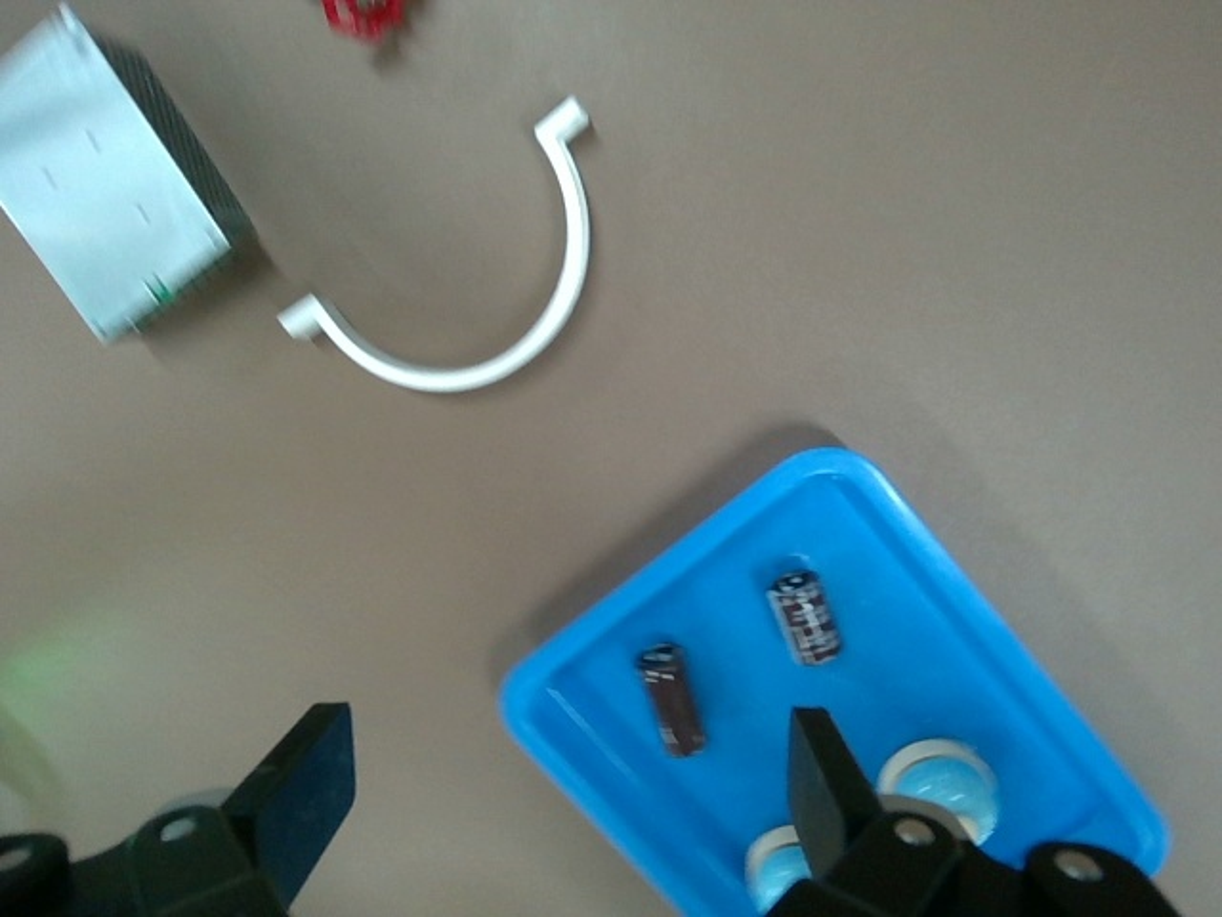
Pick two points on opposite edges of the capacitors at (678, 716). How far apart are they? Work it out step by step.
True span ≈ 6.8 cm
Edge pixels: (655, 647), (692, 756)
Span in pixels = √((692 − 655)² + (756 − 647)²) = 115 px
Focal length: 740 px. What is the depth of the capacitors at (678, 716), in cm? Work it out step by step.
Depth = focal length × true span ÷ span in pixels = 740 × 6.8 ÷ 115 = 43.8 cm
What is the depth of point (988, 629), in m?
0.397
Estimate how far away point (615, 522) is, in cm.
43.8
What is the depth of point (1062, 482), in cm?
40.6
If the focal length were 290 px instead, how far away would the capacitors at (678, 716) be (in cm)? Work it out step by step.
Depth = focal length × true span ÷ span in pixels = 290 × 6.8 ÷ 115 = 17.1 cm
